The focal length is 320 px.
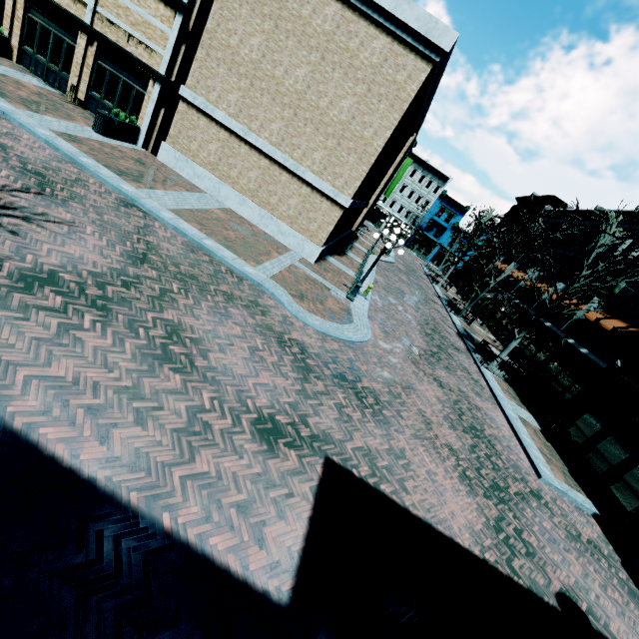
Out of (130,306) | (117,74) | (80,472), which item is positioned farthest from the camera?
(117,74)

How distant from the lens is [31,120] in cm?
1107

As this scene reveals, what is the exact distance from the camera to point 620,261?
22547 mm

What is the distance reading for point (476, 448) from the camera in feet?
32.4

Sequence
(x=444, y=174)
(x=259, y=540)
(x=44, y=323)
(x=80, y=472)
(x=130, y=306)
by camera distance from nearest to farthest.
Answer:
(x=80, y=472) < (x=259, y=540) < (x=44, y=323) < (x=130, y=306) < (x=444, y=174)

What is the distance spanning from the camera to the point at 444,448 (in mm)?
8828

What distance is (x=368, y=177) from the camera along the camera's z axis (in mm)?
16031

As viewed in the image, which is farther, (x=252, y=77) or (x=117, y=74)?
(x=117, y=74)

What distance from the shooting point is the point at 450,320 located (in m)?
25.0

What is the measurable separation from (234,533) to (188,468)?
107 centimetres

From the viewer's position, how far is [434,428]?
31.0 ft

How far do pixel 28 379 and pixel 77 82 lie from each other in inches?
718

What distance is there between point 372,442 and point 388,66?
14.2m

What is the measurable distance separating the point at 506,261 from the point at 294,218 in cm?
3398

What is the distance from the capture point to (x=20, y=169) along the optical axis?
8.43 meters

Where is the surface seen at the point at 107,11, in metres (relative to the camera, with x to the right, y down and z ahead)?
(-9.44, -13.71, 14.22)

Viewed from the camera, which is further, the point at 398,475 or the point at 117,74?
the point at 117,74

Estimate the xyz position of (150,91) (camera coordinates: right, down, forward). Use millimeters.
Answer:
(-7929, -10689, 14969)

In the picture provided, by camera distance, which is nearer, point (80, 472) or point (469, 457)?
point (80, 472)

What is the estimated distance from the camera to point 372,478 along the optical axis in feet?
20.9

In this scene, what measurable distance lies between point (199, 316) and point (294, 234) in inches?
367

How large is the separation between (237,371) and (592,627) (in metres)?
8.80

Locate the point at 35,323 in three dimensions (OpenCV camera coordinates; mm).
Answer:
(-4466, 71, 5023)
